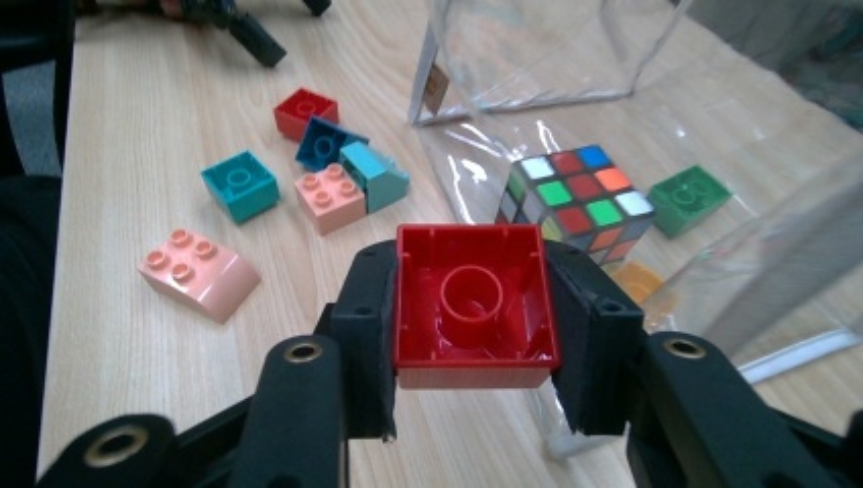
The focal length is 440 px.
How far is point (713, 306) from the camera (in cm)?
9.0
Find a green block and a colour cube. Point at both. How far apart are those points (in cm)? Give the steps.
Green block: pixel (686, 196), depth ≈ 28.6 cm
Colour cube: pixel (570, 194), depth ≈ 22.5 cm
Gap across the image ≈ 9.5 cm
Depth gap = 28.6 - 22.5 = 6.1 cm
Distance = √(gap across the image² + depth gap²) = √(9.5² + 6.1²) = 11.3 cm
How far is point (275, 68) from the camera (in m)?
0.365
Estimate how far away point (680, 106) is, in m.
0.383
